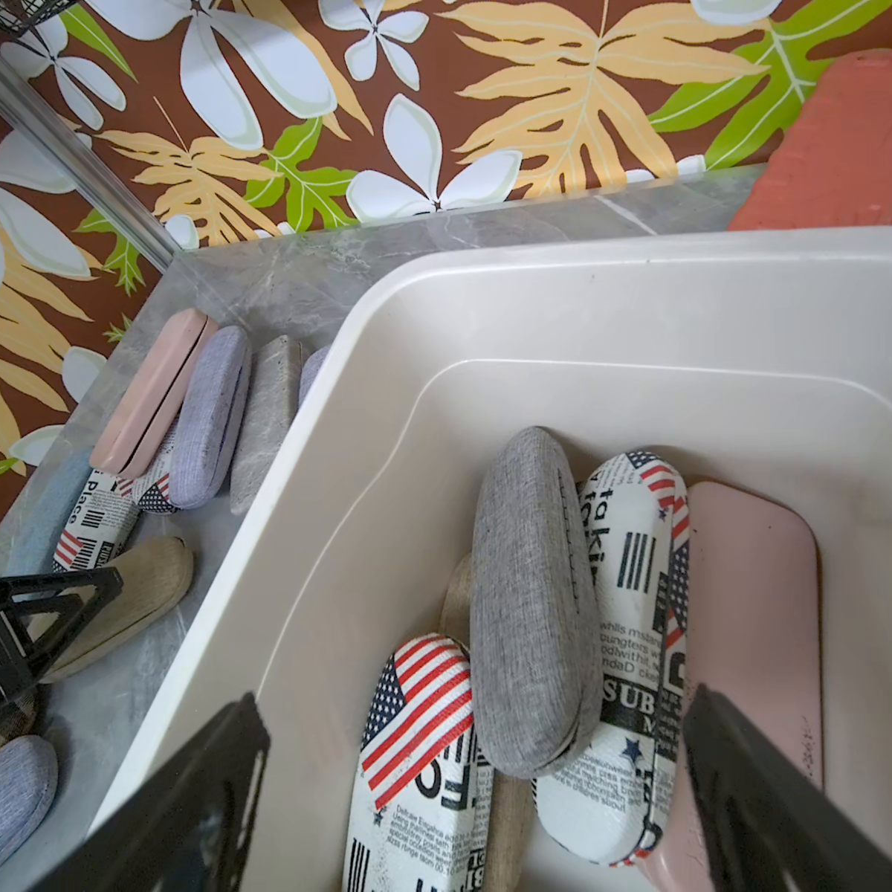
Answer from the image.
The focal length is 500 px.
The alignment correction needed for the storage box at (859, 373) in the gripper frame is 140 mm right and 30 mm up.
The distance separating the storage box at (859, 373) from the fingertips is 178 mm.
